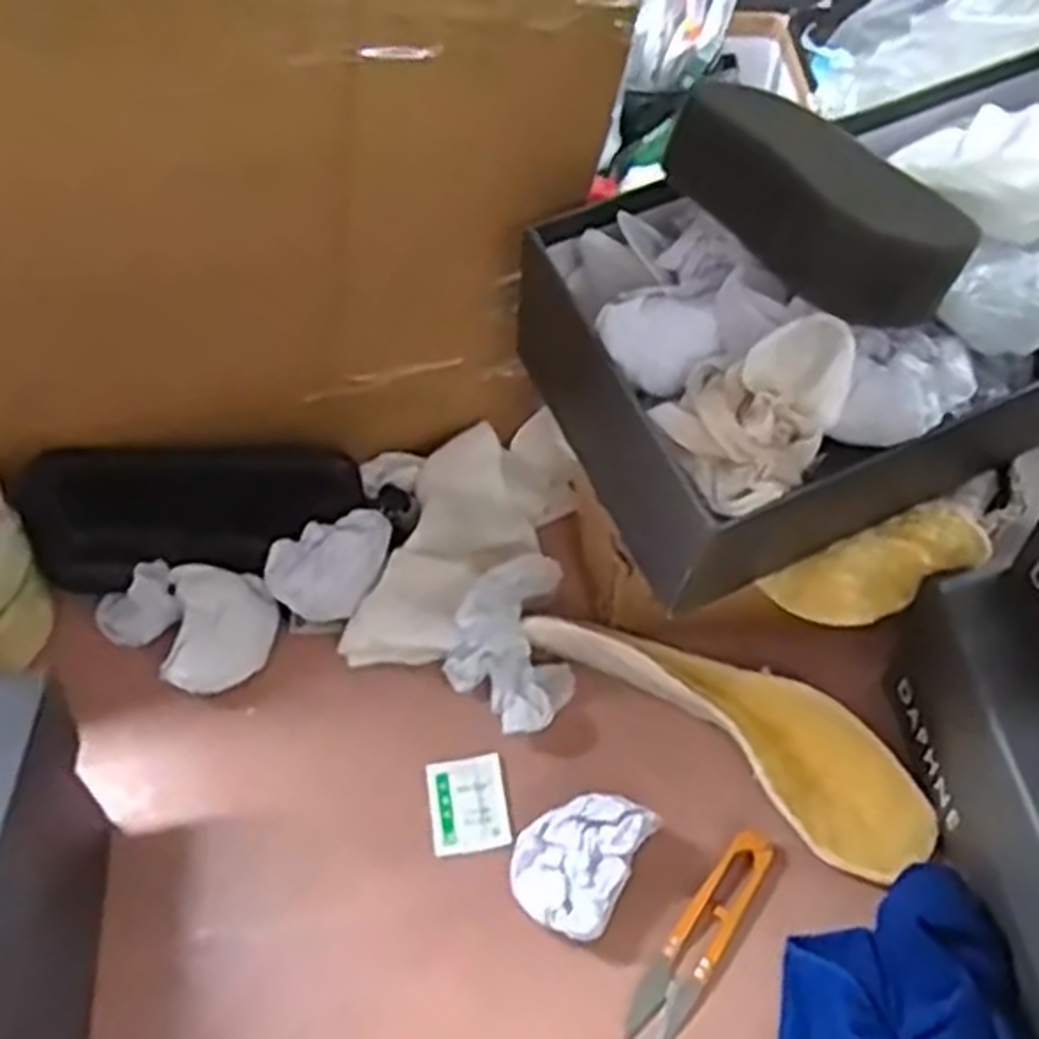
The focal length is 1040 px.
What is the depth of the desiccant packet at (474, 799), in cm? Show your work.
Edge pixels: (459, 759), (475, 854)
Real size ≈ 4.6 cm
Apparent size = √((475 − 459)² + (854 − 759)²) = 96 px
Depth = focal length × real size ÷ apparent size = 1040 × 4.6 ÷ 96 = 49.8 cm
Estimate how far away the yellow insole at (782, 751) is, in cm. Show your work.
Edge pixels: (539, 615), (896, 878)
Real size ≈ 21.6 cm
Apparent size = √((896 − 539)² + (878 − 615)²) = 443 px
Depth = focal length × real size ÷ apparent size = 1040 × 21.6 ÷ 443 = 50.7 cm
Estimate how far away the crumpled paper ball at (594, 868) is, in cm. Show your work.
Edge pixels: (615, 795), (544, 929)
Real size ≈ 6.8 cm
Apparent size = √((615 − 544)² + (929 − 795)²) = 152 px
Depth = focal length × real size ÷ apparent size = 1040 × 6.8 ÷ 152 = 46.5 cm
